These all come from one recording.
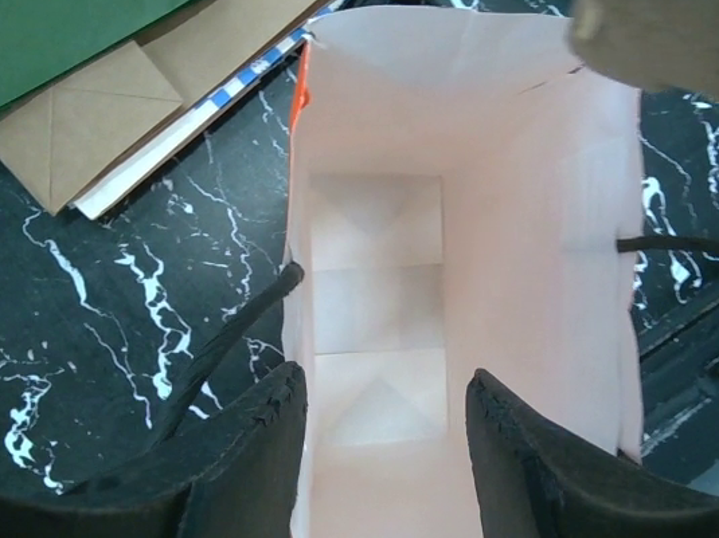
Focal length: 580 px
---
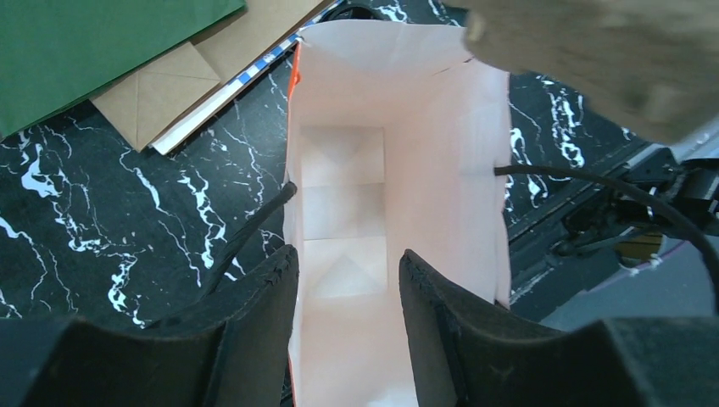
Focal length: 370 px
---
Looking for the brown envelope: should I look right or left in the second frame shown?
left
